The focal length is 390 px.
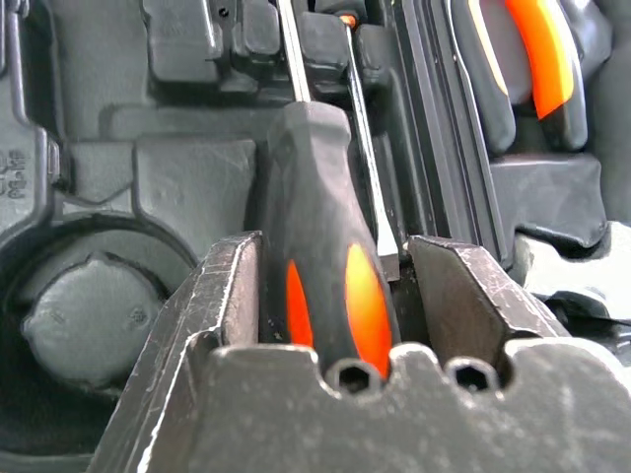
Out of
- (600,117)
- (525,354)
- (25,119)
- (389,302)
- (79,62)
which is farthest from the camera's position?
(600,117)

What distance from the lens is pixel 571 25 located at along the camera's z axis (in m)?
0.158

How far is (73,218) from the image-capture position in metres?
0.104

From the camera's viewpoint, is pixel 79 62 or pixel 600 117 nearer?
pixel 79 62

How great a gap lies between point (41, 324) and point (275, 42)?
0.105 meters

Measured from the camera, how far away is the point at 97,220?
0.107 m

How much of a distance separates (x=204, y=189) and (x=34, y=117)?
0.166ft

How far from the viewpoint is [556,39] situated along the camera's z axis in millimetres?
151

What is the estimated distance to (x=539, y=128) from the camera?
0.155 metres

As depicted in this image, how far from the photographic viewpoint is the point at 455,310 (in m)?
0.071

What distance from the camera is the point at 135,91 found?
5.04 inches

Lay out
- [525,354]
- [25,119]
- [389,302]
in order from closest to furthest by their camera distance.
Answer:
1. [525,354]
2. [389,302]
3. [25,119]

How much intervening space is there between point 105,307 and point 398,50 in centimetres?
12.3

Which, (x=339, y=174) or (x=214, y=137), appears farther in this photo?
(x=214, y=137)

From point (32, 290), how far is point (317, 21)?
119 millimetres

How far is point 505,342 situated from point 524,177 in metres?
0.098

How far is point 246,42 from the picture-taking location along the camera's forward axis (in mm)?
123

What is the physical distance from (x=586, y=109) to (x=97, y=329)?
0.617ft

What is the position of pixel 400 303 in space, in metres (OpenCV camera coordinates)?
(0.022, 0.017, 0.100)

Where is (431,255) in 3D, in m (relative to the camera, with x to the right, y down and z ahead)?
(0.025, 0.004, 0.081)

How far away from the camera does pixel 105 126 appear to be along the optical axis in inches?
4.84

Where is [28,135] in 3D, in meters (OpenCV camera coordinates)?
(-0.075, -0.026, 0.102)

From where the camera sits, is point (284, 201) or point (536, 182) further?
point (536, 182)
